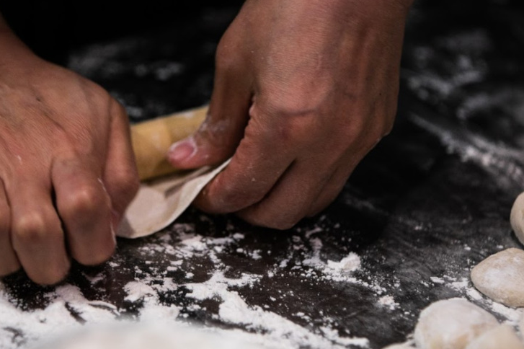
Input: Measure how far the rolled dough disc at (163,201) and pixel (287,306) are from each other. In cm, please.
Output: They're about 7.5 cm apart.
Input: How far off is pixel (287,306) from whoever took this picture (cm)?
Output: It's 45.1 cm away.
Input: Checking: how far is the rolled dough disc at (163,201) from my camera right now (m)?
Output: 0.497 m from the camera.
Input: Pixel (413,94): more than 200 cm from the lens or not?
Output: No.
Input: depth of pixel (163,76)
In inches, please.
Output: 24.0 in.
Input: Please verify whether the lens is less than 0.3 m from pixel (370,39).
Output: No.
